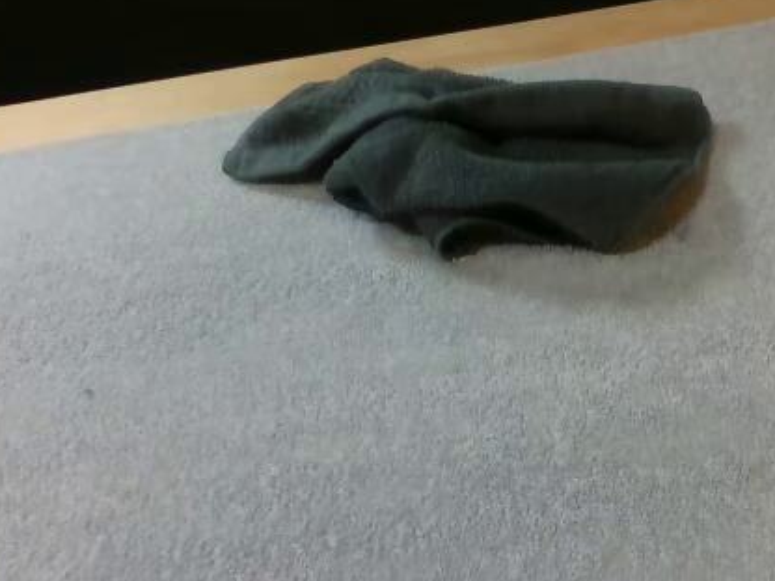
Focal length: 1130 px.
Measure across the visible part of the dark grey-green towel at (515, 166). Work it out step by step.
Real size ~ 24.6 cm
Endpoints: (239, 141), (699, 184)
Size in pixels = sqrt((699 - 239)**2 + (184 - 141)**2) = 462 px
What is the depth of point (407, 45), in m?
0.688
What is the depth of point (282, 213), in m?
0.586
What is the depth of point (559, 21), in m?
0.676
